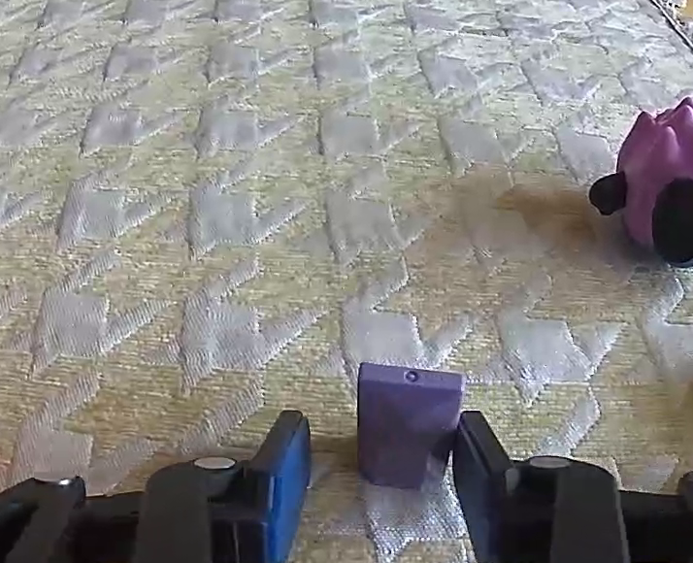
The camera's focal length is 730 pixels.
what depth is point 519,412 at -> 18.3 cm or so.
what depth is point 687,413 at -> 18.2 cm or so.
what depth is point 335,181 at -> 24.0 cm or so.
